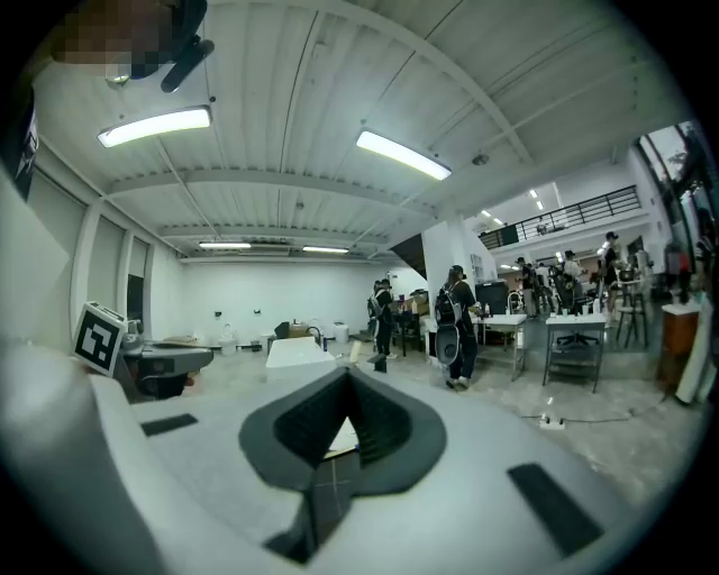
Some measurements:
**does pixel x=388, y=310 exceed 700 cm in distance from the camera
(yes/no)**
No

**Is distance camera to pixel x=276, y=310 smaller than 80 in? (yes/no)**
No

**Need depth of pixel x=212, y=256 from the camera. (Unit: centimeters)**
Depth: 374.5 cm.

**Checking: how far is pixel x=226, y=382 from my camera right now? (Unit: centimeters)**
Estimated at 220.8 cm.

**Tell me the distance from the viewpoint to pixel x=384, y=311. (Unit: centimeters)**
It's about 324.3 cm away.

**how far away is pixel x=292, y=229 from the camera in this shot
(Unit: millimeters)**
Pixel x=292, y=229 sits about 3503 mm away.

